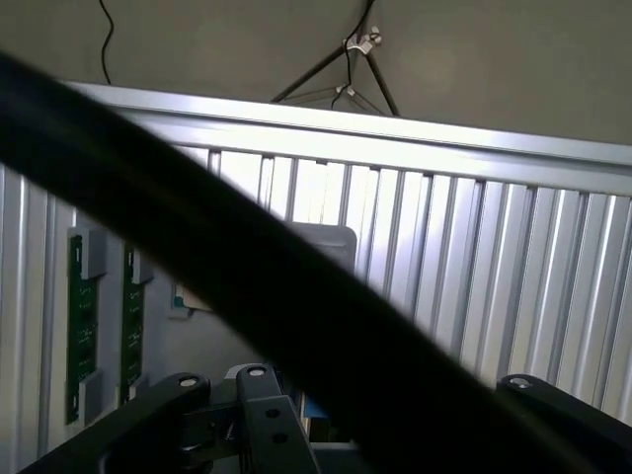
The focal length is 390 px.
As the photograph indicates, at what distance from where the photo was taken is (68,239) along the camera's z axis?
0.26 meters

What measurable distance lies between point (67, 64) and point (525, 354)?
4.326ft

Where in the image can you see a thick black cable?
(248, 286)

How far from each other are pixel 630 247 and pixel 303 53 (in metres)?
1.00

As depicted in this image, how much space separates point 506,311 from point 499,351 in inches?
1.26

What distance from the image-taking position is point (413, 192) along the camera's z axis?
29.3cm

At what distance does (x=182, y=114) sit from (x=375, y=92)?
2.737 feet

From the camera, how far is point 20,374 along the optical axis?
30.1 centimetres

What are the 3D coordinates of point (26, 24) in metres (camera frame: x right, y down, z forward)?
(-0.818, -0.613, 1.088)

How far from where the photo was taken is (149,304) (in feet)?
0.95

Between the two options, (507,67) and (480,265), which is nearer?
(480,265)

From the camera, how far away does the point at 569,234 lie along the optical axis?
0.976 ft

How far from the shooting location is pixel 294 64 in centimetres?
109.5

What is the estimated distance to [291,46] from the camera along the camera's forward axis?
3.589ft

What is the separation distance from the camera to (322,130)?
29.0 cm

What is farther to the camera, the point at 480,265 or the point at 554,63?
the point at 554,63

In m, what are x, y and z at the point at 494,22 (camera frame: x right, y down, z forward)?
(0.521, -0.639, 1.120)

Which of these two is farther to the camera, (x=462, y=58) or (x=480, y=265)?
(x=462, y=58)
